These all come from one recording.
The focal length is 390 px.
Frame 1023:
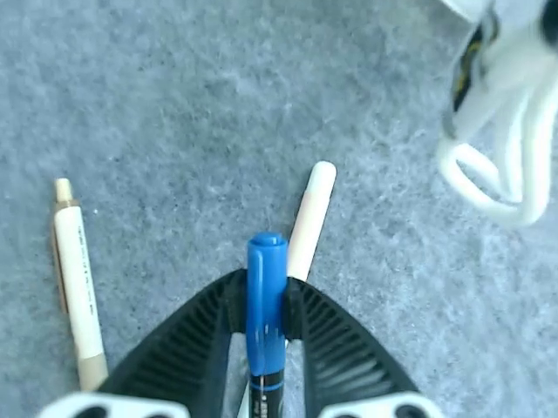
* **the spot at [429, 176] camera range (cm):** 19
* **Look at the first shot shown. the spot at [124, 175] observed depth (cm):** 18
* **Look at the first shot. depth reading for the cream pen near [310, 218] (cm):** 18
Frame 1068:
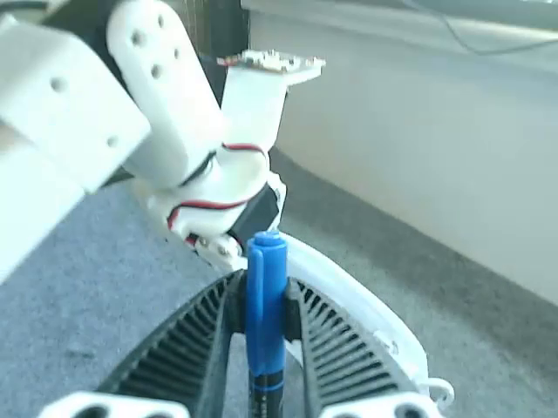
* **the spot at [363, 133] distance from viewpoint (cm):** 58
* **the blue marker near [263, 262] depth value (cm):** 12
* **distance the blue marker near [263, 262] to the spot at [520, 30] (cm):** 39
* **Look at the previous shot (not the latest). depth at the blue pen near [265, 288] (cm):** 12
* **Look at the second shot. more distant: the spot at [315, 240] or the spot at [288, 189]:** spot at [288, 189]
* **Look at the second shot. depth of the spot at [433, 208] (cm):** 53
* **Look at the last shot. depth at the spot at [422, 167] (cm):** 53
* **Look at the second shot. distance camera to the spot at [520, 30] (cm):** 38
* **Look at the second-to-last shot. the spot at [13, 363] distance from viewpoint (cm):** 17
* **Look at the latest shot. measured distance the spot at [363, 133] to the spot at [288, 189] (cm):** 15
